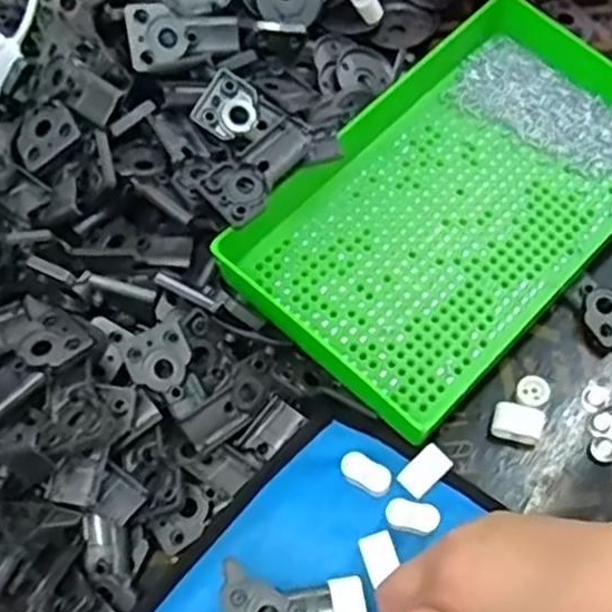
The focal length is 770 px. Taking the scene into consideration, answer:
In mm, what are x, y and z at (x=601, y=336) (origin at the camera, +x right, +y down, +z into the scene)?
(161, 17, 405)

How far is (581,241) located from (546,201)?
0.104ft

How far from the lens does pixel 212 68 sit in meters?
0.443

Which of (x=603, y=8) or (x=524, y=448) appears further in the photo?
(x=603, y=8)

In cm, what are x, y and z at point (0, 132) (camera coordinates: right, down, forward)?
(-15.7, -8.7, 43.1)

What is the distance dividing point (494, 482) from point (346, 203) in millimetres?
177

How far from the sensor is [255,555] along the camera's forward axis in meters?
0.370

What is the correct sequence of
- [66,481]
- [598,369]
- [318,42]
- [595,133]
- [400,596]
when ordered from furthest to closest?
[318,42] → [595,133] → [598,369] → [66,481] → [400,596]

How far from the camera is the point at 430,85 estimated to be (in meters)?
0.486

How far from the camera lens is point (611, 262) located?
436 mm

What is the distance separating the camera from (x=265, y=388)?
40.3cm

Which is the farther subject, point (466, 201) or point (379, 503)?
point (466, 201)

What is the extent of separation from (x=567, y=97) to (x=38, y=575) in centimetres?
38.9

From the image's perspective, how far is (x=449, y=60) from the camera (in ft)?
1.600

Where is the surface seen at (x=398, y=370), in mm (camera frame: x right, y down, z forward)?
(49, 35, 399)

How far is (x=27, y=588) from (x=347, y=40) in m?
0.369

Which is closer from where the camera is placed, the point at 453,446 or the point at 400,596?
the point at 400,596

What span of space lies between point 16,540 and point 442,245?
26.5 cm

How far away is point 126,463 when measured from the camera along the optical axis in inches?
15.01

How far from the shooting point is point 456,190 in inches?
17.58

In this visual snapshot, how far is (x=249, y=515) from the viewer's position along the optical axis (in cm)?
38.3

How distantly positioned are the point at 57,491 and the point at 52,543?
2.4 cm

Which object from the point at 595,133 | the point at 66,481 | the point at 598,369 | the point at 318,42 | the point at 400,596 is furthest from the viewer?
the point at 318,42
